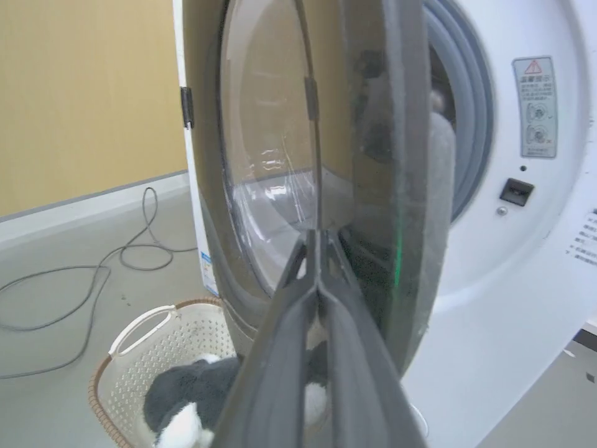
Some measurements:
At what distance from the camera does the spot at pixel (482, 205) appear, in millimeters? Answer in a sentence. From where the picture was taken, the spot at pixel (482, 205) is about 296 millimeters away.
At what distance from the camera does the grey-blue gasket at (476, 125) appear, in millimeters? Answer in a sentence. From where the picture was taken, the grey-blue gasket at (476, 125) is about 271 millimeters away.
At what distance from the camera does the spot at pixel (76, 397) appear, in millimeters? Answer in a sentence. From where the picture was taken, the spot at pixel (76, 397) is about 555 millimeters away.
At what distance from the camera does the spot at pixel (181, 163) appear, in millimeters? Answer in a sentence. From where the picture was taken, the spot at pixel (181, 163) is about 1218 millimeters away.
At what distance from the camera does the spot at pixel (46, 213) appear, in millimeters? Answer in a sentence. From where the picture was taken, the spot at pixel (46, 213) is about 947 millimeters away.
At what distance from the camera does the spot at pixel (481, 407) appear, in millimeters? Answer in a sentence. From where the picture was taken, the spot at pixel (481, 407) is about 369 millimeters away.
